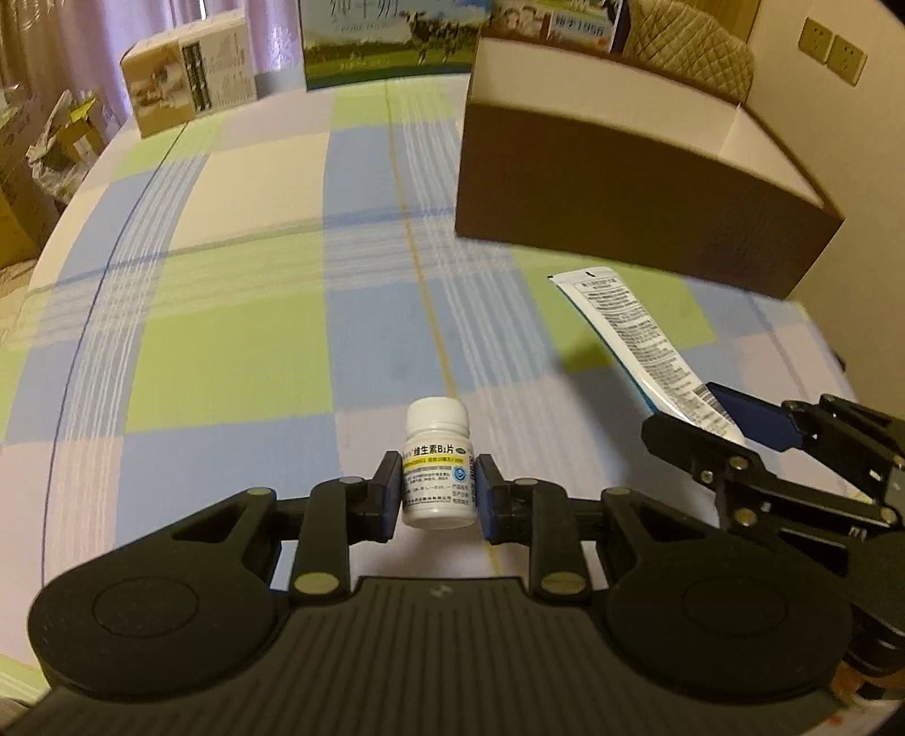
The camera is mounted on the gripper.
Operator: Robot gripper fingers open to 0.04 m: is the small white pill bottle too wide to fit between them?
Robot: nope
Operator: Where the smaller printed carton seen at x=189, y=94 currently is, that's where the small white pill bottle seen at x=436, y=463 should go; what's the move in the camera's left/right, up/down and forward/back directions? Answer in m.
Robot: left 0.341 m; up 0.398 m; forward 0.268 m
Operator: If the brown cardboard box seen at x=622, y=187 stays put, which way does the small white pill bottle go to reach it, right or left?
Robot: right
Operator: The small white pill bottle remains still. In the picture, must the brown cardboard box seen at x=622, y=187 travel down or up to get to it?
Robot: down
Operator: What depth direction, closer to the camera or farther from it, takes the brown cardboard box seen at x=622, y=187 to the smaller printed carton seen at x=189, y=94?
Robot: farther
